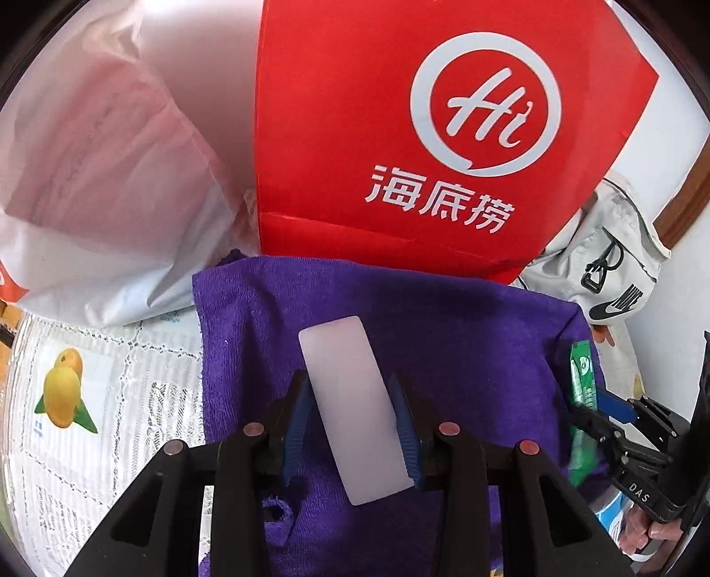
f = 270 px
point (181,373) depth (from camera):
0.149 m
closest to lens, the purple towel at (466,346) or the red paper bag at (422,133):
the red paper bag
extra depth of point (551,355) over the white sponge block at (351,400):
0.105 m
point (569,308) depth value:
0.220 m
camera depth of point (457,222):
0.160 m
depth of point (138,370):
0.140 m
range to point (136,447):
0.116 m
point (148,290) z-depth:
0.127 m
